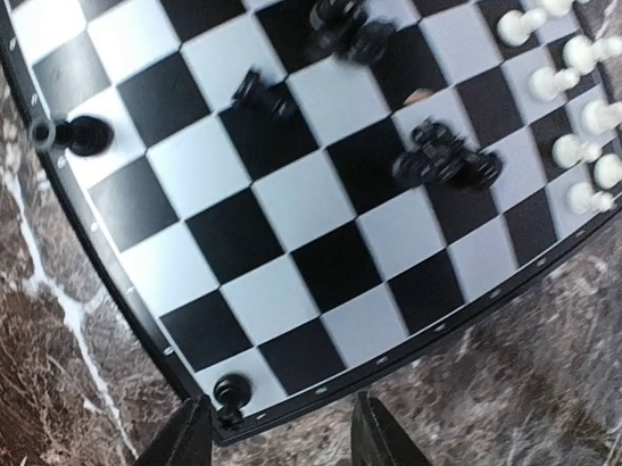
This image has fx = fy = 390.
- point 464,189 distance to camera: 16cm.
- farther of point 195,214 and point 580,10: Point 580,10.
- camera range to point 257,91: 13cm.
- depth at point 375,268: 17cm.
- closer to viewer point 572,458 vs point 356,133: Point 356,133.
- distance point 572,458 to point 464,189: 28cm.
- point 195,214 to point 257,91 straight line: 5cm.
